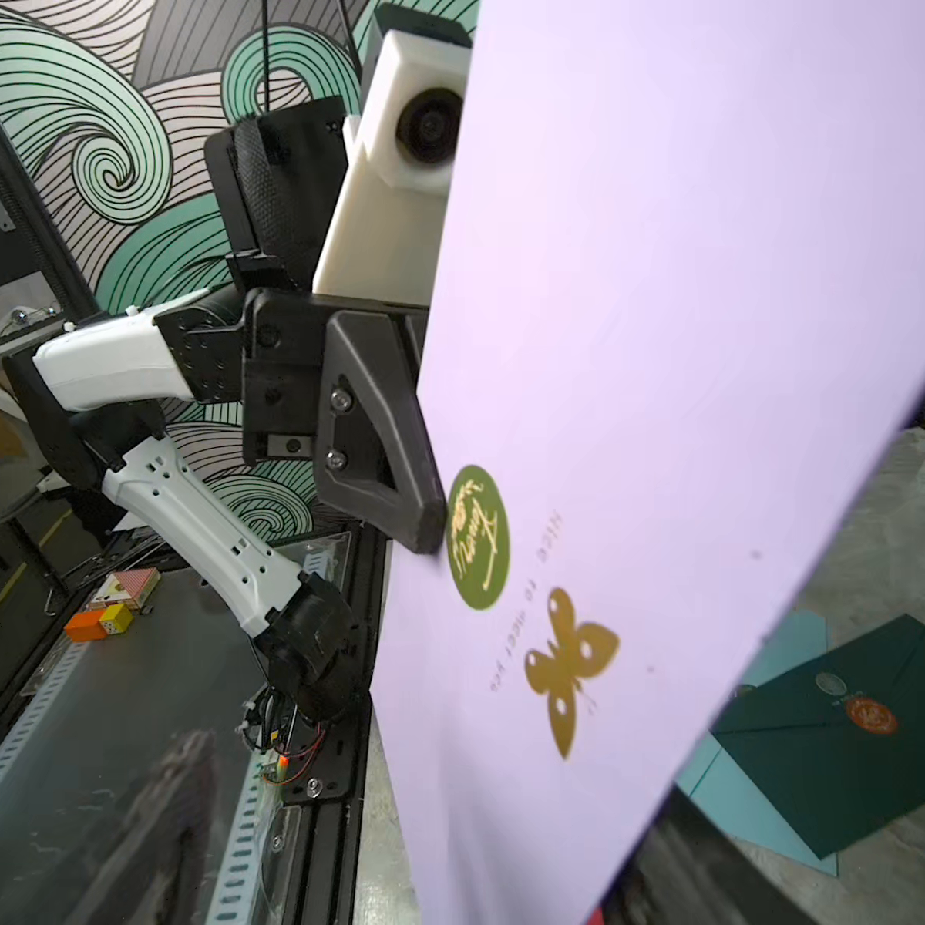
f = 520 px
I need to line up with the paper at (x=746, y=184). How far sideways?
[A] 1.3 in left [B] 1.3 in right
[B] 1.3 in right
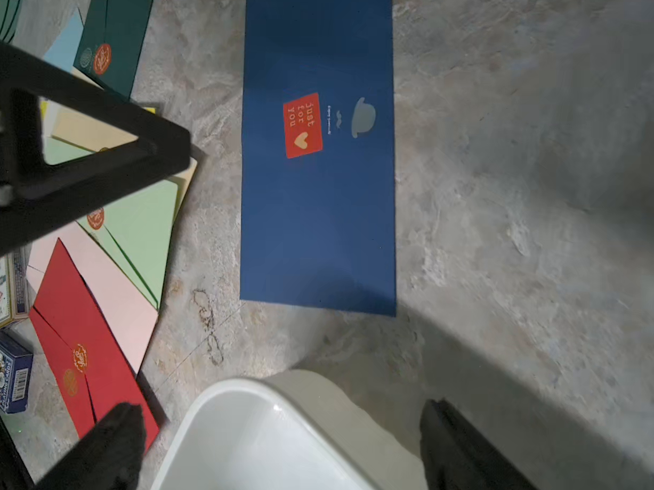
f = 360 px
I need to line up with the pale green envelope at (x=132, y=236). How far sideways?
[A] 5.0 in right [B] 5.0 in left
[B] 5.0 in left
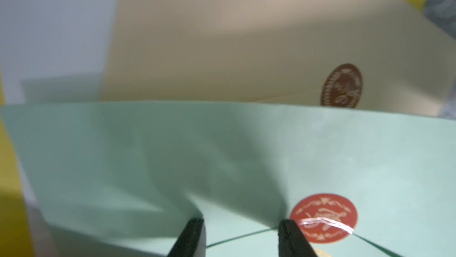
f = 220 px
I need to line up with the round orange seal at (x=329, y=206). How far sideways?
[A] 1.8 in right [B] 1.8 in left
[A] 1.8 in right
